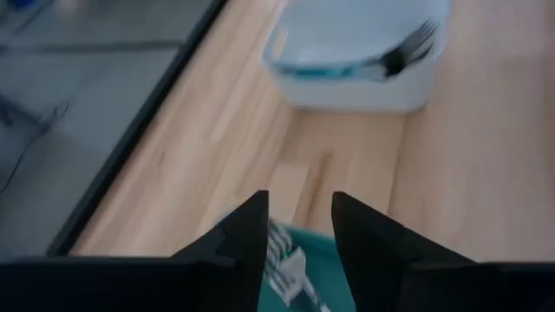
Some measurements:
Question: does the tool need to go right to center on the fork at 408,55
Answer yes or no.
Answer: yes

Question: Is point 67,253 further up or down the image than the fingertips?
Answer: In the image, point 67,253 appears further down.

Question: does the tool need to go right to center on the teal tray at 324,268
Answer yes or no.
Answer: yes

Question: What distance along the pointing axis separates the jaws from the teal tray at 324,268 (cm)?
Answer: I'd say 11.7 centimeters.

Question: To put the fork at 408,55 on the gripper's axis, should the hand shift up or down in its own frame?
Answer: Move the gripper up.

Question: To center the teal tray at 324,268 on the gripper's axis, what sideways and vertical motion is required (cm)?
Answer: Move 3.2 centimeters right and 13.3 centimeters down.

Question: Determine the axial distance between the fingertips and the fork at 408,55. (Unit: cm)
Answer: 24.3 centimeters or so.

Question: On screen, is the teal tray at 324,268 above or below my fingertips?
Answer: In the image, the teal tray at 324,268 is below the fingertips.

